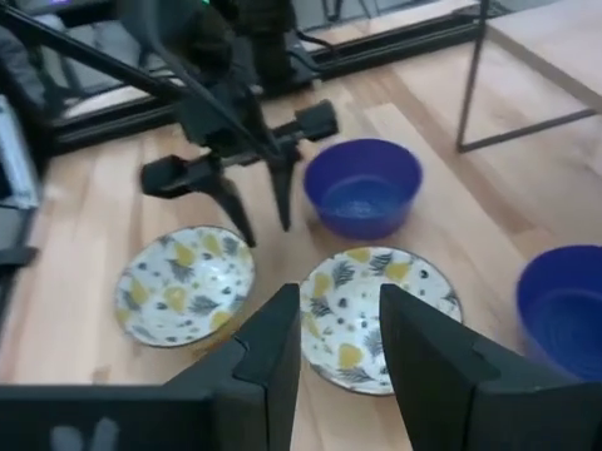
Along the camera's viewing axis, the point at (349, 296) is 33.7 cm out.
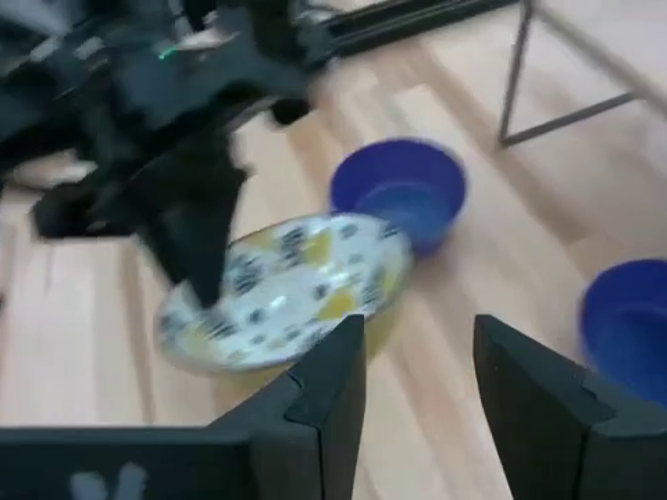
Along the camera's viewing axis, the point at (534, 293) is 34.5 cm out.
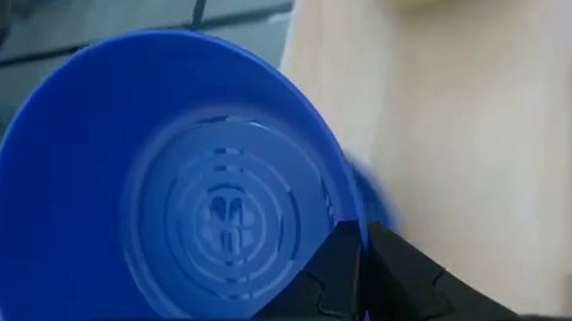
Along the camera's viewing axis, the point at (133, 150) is 15.4 cm out.
